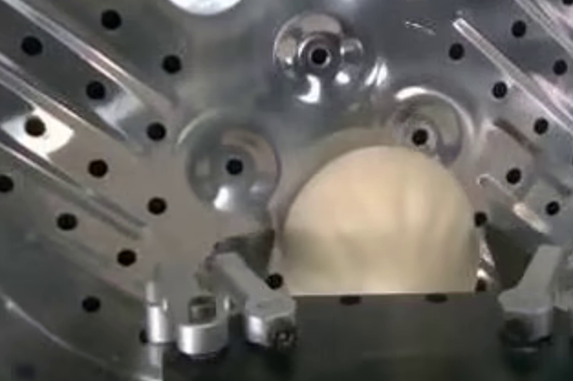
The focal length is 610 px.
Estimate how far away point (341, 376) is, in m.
0.141
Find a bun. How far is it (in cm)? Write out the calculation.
Pixel: (376, 226)
Edge pixels: (286, 219), (473, 219)
Span in pixels = 473 - 286 = 187 px
True span ≈ 7.3 cm
Distance from the camera = focal length · true span / span in pixels = 610 · 7.3 / 187 = 23.8 cm
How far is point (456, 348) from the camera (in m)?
0.150
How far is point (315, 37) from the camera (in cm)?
22.2
